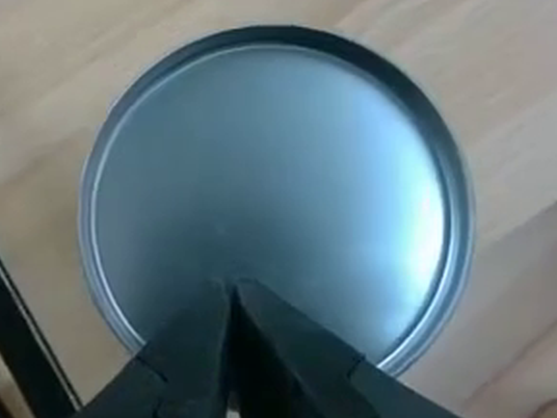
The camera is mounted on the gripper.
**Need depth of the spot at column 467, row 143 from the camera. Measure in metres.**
It's roughly 0.22 m from the lens.

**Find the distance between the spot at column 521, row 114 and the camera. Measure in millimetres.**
Close to 218 mm.

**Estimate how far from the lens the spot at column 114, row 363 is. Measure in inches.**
That's 8 in.

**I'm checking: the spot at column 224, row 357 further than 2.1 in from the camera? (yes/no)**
Yes.

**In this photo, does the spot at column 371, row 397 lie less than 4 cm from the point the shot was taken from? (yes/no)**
No.

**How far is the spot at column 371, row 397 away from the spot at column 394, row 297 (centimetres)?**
Somewhere around 7 cm.

